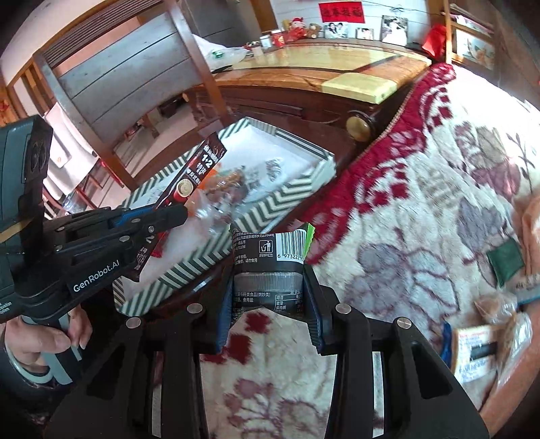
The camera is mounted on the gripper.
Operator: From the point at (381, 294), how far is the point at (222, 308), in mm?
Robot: 154 millimeters
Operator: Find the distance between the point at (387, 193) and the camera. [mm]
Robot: 235 millimeters
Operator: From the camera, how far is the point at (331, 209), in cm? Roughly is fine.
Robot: 26 centimeters
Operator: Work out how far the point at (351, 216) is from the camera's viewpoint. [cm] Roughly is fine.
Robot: 24 centimeters
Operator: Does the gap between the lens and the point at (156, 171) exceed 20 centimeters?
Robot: yes
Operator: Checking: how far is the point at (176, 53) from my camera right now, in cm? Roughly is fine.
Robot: 35 centimeters
